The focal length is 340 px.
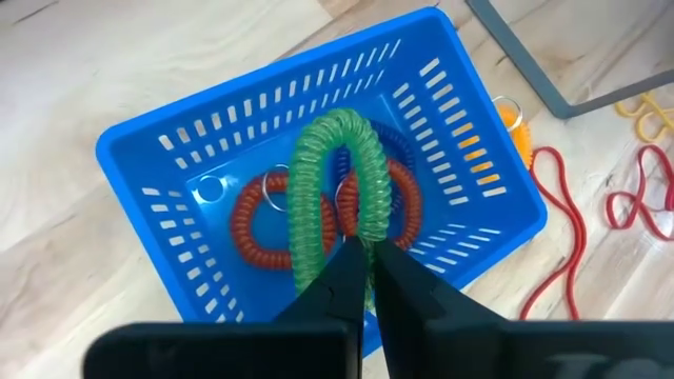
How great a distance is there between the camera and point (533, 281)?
0.22 metres

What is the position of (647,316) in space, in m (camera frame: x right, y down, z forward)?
(0.216, 0.087, 0.237)

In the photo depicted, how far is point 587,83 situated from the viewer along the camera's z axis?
0.25 metres

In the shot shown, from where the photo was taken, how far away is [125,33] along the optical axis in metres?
0.17

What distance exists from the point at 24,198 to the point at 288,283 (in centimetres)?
12.6

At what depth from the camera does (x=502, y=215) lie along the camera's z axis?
0.17 meters

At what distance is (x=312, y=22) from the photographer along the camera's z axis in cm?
19.8

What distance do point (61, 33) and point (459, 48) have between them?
0.19 meters

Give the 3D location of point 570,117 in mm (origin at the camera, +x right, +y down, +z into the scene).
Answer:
(163, -53, 238)

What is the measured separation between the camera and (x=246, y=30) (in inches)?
7.39

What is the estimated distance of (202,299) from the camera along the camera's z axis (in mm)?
124

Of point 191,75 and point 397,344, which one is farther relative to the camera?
point 191,75

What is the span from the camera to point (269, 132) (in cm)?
17.4

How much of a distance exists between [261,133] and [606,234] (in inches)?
9.54

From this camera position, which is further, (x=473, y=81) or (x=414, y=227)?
(x=414, y=227)

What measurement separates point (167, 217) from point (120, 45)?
0.10 m

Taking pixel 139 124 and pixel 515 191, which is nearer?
pixel 139 124
